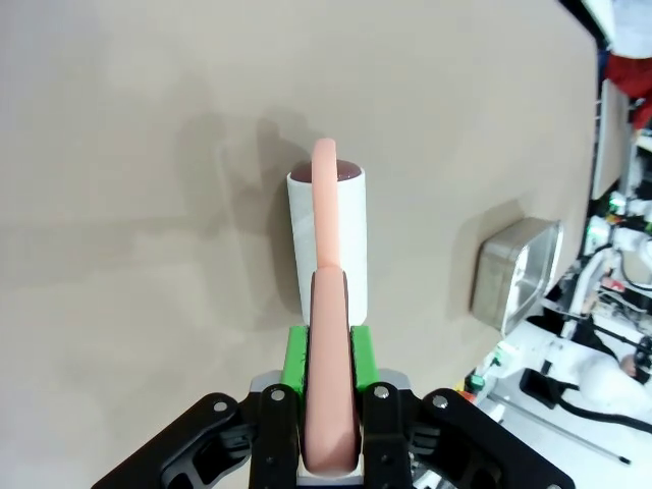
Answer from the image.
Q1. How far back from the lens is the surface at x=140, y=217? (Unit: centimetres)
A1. 17.4 centimetres.

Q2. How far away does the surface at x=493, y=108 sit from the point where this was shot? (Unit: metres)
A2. 0.358 metres.

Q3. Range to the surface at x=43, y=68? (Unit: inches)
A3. 4.7 inches.

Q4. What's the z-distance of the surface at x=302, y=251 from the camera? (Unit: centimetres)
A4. 20.9 centimetres.

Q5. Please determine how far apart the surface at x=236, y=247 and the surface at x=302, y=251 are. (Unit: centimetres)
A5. 4.0 centimetres.

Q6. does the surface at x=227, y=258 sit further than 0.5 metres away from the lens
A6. No.

